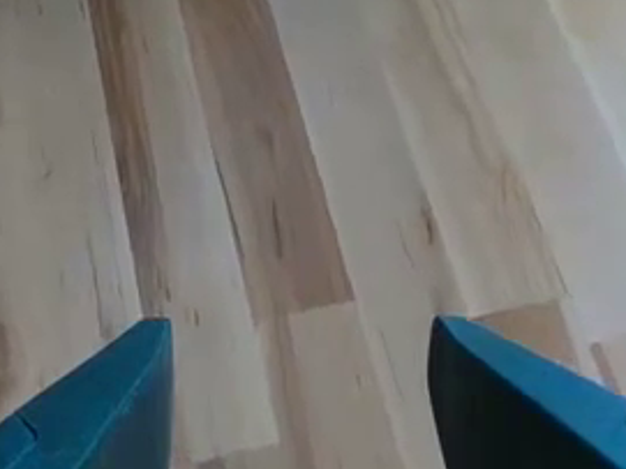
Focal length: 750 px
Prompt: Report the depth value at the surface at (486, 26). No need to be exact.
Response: 373 millimeters.

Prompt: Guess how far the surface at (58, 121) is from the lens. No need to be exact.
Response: 338 millimeters.

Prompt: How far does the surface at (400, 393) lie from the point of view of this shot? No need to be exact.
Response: 305 millimeters.

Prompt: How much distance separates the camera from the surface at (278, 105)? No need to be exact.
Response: 349 millimeters.

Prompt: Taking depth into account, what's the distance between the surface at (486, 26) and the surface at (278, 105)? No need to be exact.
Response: 111 millimeters.

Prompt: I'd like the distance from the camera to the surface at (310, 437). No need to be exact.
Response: 296 millimeters.

